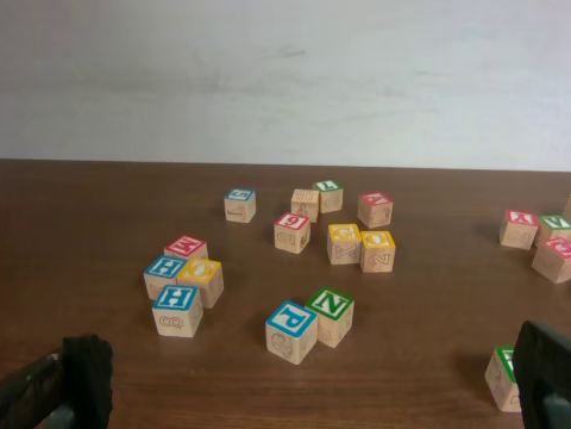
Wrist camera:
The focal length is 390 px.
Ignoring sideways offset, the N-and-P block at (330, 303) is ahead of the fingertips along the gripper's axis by 18 cm.
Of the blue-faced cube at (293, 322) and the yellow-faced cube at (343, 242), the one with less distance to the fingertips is the blue-faced cube.
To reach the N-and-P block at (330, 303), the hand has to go right.
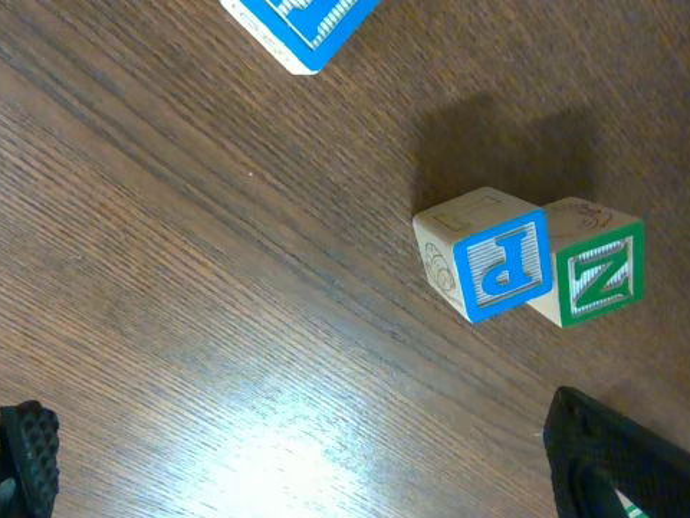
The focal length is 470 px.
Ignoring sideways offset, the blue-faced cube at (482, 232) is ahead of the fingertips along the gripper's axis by 6 cm.
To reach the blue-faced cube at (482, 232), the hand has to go right.
